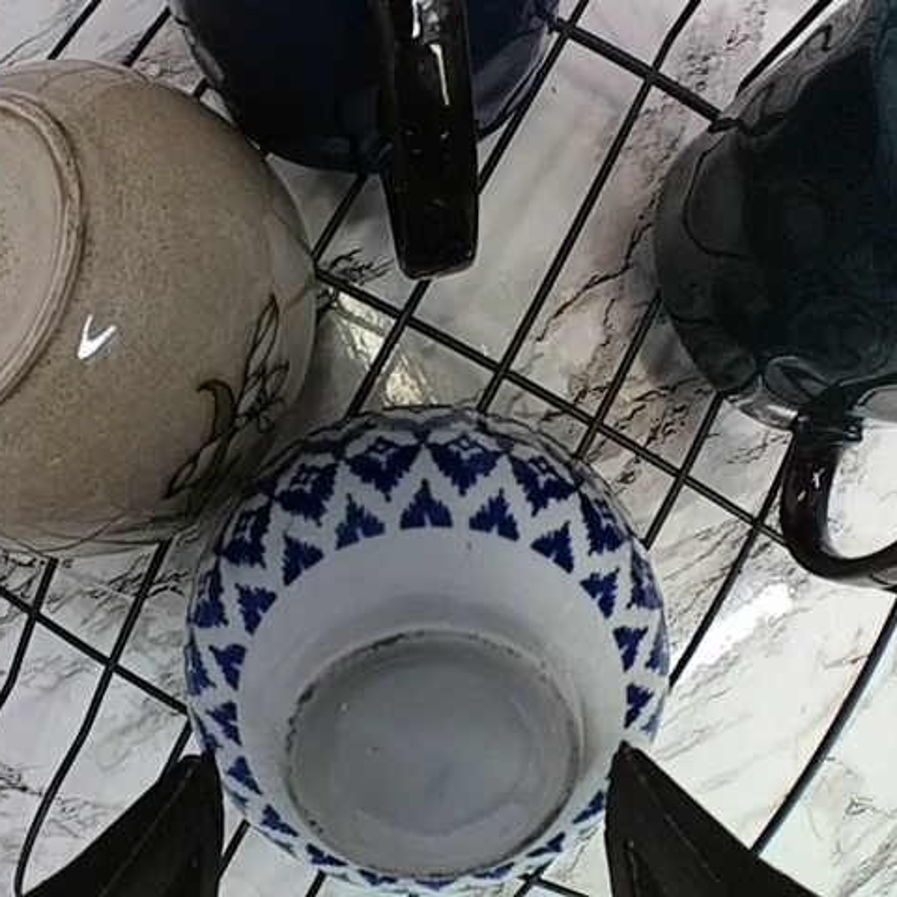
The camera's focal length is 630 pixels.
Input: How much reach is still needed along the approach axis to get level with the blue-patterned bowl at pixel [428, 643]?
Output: I'd say 0.8 cm.
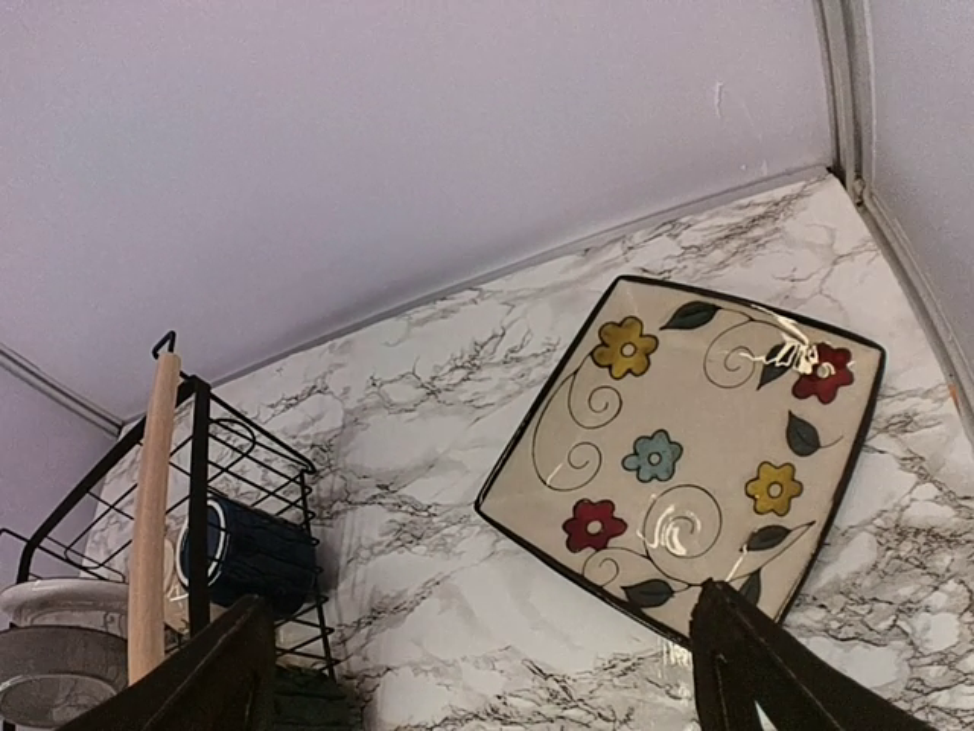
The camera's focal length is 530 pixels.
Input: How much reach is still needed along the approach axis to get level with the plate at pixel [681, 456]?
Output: I'd say 18.7 cm.
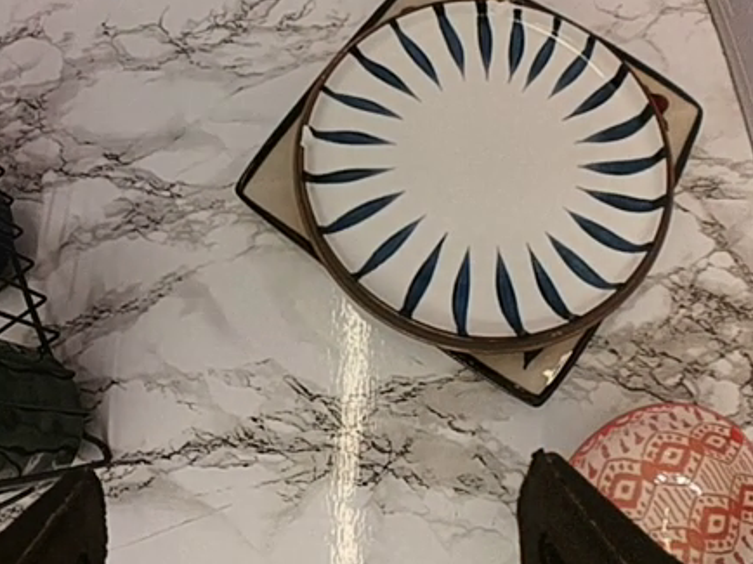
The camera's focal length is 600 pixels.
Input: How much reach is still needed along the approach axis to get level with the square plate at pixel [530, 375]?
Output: I'd say 15.1 cm.
